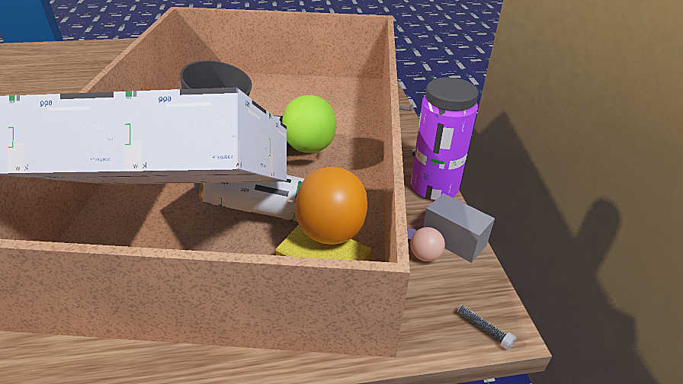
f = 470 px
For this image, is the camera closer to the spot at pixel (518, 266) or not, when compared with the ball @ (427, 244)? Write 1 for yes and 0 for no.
0
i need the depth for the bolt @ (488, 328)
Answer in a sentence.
Looking through the camera, the bolt @ (488, 328) is about 45.7 centimeters away.
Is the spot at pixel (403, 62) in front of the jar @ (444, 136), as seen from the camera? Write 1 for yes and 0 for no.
0
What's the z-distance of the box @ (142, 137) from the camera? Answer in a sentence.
The estimated depth of the box @ (142, 137) from the camera is 36.3 centimeters.
